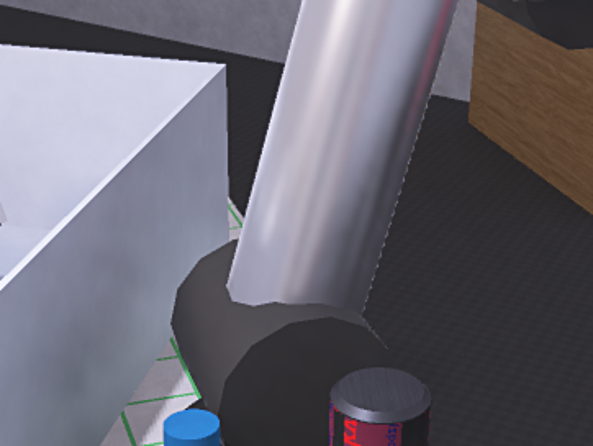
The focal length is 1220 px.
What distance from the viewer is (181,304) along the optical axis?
0.77 metres

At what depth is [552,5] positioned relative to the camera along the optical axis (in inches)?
34.81

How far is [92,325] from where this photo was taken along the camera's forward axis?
79.2cm

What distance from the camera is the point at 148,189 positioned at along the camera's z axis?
87.6 cm

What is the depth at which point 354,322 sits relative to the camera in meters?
0.69

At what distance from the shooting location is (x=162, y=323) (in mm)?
938
